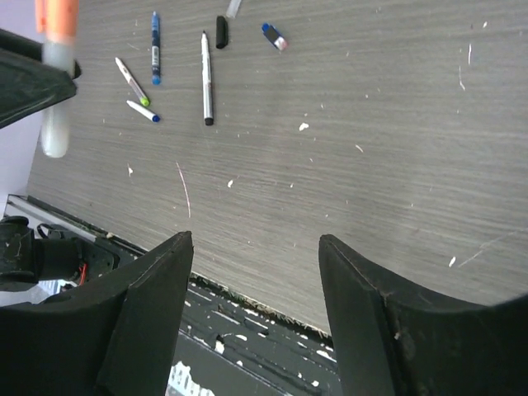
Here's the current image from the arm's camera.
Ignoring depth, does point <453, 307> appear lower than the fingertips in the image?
Yes.

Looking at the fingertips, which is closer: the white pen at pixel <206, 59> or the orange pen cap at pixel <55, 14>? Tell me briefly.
Should be the orange pen cap.

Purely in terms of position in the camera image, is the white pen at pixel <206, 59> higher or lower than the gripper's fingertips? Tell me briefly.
The white pen at pixel <206, 59> is higher in the camera image.

